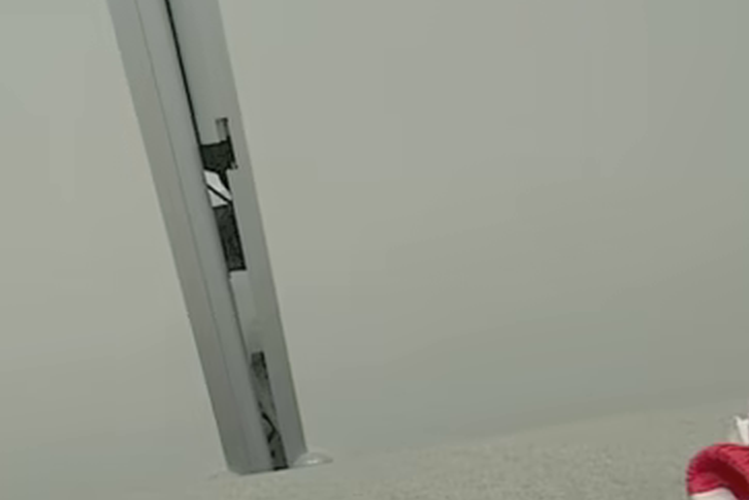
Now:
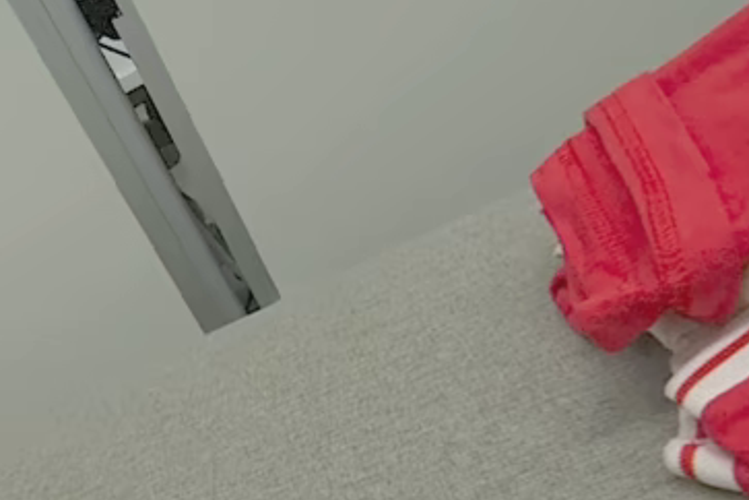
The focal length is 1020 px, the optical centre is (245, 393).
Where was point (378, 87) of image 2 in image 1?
[442, 290]
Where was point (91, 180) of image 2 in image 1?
[160, 300]
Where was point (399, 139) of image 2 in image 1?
[448, 340]
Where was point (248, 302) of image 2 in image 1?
[270, 448]
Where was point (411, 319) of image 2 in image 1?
out of view
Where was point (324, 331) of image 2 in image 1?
out of view
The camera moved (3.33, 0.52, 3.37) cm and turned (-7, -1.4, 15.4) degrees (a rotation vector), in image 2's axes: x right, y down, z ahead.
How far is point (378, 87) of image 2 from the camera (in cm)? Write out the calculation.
Match in image 1: (442, 290)
Lens distortion: small
Without the rotation = (442, 290) rotated by (7, 1.4, -15.4) degrees = (420, 109)
Disparity in x = 420 - 378 = 42 px
Pixels from centre = 420 - 245 = 175 px
Depth = (focal length · move right - pixels from centre · move ahead) / disparity = (1020 · 3.33 - 175 · 3.37) / 42 = (3396.6 - 589.75) / 42 = 2806.85 / 42 = 66.8 cm
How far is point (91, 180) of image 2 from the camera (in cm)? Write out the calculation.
Match in image 1: (160, 300)
Lens distortion: small
Without the rotation = (160, 300) rotated by (7, 1.4, -15.4) degrees = (145, 197)
Disparity in x = 145 - 91 = 54 px
Pixels from centre = 145 - 245 = -100 px
Depth = (focal length · move right - pixels from centre · move ahead) / disparity = (1020 · 3.33 - (-100) · 3.37) / 54 = (3396.6 - (-337)) / 54 = 3733.6 / 54 = 69.1 cm
